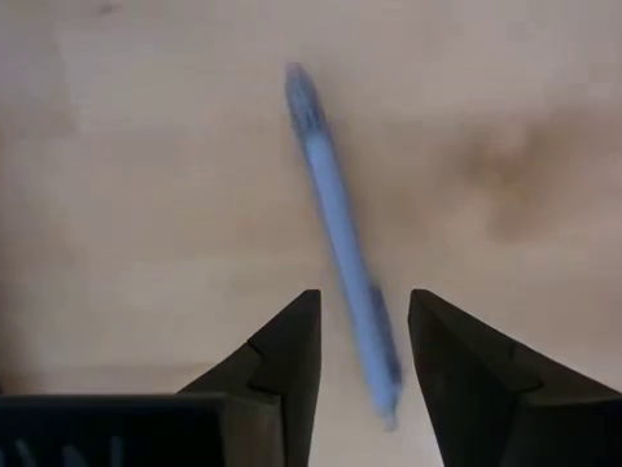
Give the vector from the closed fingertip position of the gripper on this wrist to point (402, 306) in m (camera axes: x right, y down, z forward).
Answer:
(0.024, 0.009, 0.059)

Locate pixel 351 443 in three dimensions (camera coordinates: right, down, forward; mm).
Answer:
(19, 97, 192)

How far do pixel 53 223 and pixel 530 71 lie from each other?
18.4cm

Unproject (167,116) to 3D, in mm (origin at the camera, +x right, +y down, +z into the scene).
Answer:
(-51, -42, 151)

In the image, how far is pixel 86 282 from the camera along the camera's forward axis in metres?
0.174

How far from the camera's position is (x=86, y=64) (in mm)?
148

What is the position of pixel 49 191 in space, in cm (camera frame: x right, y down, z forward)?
(-10.0, -1.6, 16.3)

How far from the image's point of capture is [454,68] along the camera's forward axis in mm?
140

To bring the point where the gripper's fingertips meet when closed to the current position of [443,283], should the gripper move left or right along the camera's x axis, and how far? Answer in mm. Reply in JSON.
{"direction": "right", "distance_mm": 39}

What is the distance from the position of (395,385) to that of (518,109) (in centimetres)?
11.8

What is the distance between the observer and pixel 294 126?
0.490 ft

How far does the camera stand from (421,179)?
0.499 ft

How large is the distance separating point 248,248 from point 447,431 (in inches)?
4.14

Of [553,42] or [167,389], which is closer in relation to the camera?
[553,42]

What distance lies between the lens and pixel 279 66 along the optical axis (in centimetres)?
14.4

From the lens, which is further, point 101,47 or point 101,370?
point 101,370

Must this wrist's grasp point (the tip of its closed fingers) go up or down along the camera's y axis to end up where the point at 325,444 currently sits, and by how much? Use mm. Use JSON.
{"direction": "down", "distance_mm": 78}

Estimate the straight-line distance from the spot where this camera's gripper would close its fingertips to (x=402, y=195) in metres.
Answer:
0.060

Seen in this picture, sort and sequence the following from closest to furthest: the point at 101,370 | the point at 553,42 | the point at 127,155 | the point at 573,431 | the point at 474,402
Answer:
1. the point at 573,431
2. the point at 474,402
3. the point at 553,42
4. the point at 127,155
5. the point at 101,370

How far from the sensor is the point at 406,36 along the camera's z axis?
13.8cm

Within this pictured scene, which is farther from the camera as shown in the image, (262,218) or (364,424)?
(364,424)

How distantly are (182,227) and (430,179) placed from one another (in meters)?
0.096

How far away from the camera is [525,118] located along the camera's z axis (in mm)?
143

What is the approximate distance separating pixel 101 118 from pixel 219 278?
0.239 feet

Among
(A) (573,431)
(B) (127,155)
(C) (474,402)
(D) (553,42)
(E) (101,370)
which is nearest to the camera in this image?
(A) (573,431)

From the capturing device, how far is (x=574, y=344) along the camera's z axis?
0.168 m
